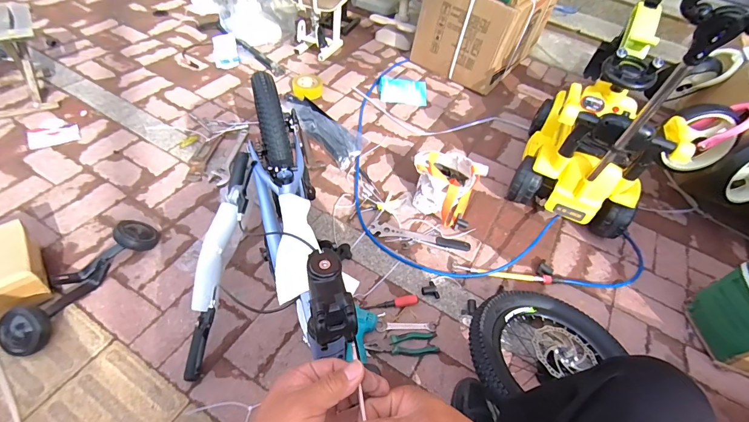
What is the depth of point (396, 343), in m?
0.88
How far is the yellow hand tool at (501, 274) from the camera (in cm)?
105.7
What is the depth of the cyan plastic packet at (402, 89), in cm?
162.8
